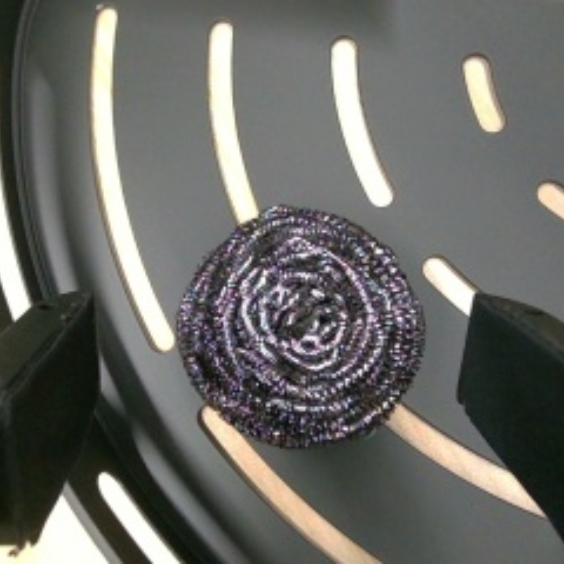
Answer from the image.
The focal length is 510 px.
width of the round steel wool scourer in scene (mm): 57
the round steel wool scourer z distance from camera (mm): 118
